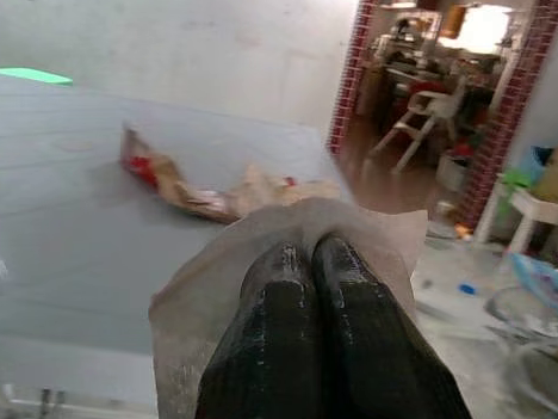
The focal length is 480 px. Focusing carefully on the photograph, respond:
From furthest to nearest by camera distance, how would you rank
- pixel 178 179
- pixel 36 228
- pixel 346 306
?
1. pixel 178 179
2. pixel 36 228
3. pixel 346 306

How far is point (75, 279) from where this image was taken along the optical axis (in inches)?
13.54

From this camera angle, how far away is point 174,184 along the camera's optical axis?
0.505 m

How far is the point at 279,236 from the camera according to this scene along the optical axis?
0.102 m

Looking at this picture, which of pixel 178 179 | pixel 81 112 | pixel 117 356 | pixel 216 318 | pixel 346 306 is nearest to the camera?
pixel 346 306

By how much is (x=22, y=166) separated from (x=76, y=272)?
23.0 centimetres

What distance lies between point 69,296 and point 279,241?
0.270m

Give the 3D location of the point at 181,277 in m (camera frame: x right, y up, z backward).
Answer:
(-0.022, -0.016, -0.110)

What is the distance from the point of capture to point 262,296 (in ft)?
0.224

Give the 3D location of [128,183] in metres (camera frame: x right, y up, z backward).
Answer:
(-0.166, 0.029, -0.529)

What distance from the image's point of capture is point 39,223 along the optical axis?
0.412 meters

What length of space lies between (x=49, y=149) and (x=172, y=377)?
55.6 cm

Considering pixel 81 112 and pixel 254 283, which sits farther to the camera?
pixel 81 112

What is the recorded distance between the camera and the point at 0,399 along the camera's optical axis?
3.467ft

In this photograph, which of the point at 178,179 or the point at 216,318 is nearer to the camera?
the point at 216,318

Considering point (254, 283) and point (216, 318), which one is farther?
point (216, 318)

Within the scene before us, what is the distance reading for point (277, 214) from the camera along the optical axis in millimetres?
108

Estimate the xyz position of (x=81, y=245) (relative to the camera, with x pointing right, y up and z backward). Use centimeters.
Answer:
(-16.2, -2.9, -39.1)

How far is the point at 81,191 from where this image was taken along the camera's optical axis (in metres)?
0.486

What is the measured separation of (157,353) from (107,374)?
0.633 ft

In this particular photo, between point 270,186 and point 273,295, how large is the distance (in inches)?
16.89

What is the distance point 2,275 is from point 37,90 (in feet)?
2.207

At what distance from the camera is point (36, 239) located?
1.265 feet
